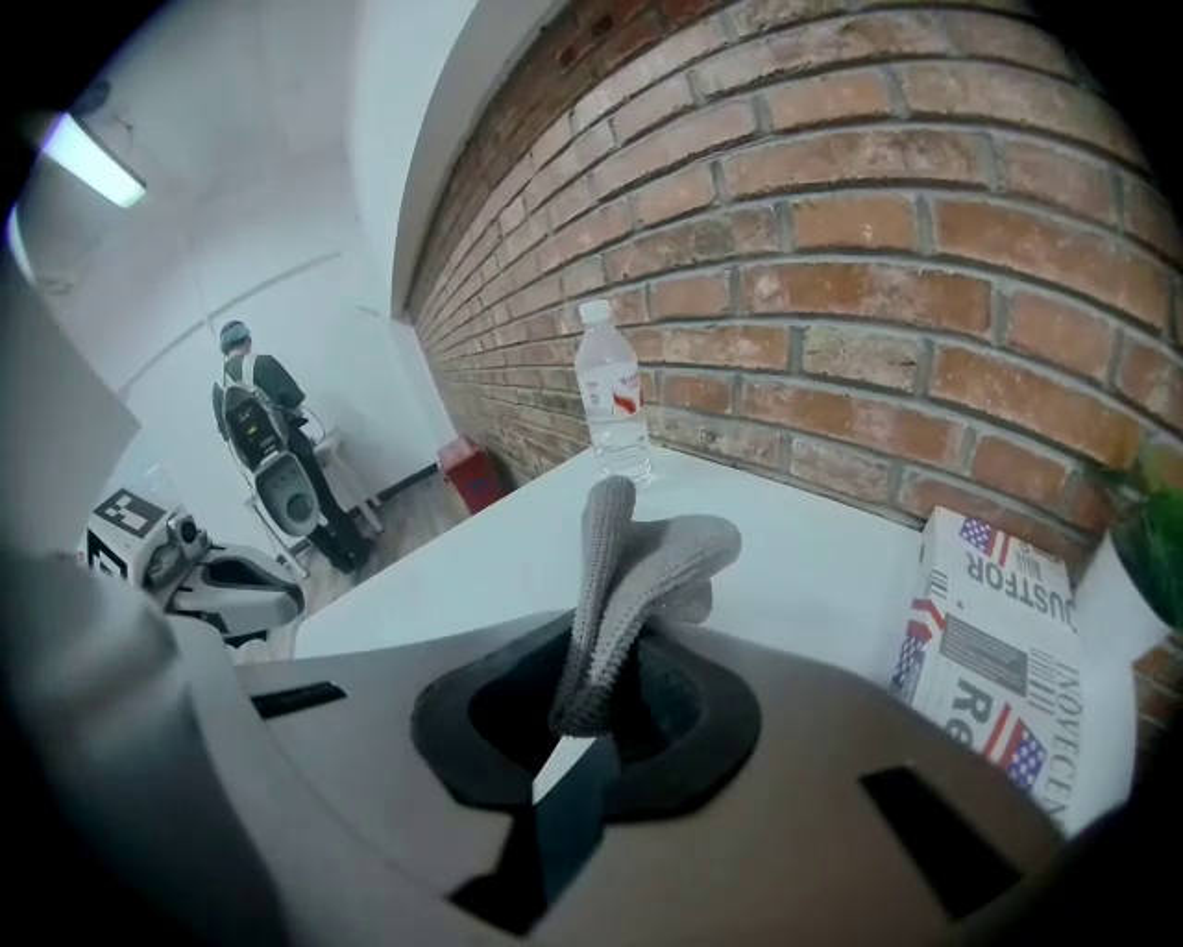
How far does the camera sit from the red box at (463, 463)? 1220 millimeters.
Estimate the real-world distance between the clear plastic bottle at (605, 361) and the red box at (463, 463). 1130 millimeters.
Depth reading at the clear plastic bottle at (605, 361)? 273 millimeters.
